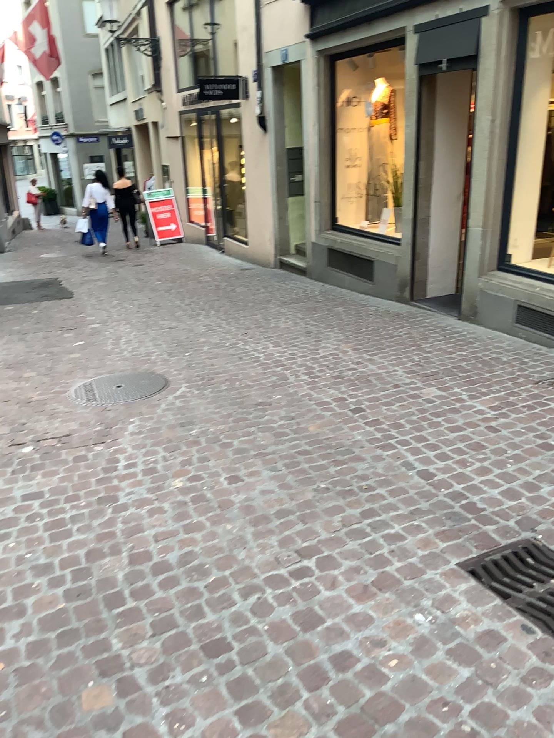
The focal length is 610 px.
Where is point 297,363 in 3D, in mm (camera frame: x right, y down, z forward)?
(166, 18, 4770)

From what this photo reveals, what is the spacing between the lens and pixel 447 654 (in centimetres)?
192

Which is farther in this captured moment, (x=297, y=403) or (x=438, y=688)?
(x=297, y=403)

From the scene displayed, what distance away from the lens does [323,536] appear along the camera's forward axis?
2.56 metres

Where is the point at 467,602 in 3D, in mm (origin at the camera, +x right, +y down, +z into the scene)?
(668, 843, 2143)

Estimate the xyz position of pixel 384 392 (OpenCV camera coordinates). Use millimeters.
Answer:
(719, 208, 4090)

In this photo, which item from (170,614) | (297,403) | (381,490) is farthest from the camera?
(297,403)

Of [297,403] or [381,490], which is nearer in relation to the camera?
[381,490]

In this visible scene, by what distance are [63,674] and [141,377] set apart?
9.42 feet

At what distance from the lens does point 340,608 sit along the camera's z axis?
2.15 m

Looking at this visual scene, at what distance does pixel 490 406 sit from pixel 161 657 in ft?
8.21

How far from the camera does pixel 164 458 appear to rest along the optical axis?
333cm

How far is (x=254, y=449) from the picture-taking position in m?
3.39

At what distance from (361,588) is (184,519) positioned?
88 cm

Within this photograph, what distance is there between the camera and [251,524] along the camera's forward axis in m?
2.67

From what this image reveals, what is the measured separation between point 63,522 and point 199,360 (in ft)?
7.75

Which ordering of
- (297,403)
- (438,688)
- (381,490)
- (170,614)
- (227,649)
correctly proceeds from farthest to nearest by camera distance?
(297,403), (381,490), (170,614), (227,649), (438,688)

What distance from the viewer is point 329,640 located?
2.01 m

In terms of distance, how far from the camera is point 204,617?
7.01ft

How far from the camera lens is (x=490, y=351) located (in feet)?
15.3

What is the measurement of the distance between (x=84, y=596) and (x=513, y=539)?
170 centimetres

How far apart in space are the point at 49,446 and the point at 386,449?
191 centimetres
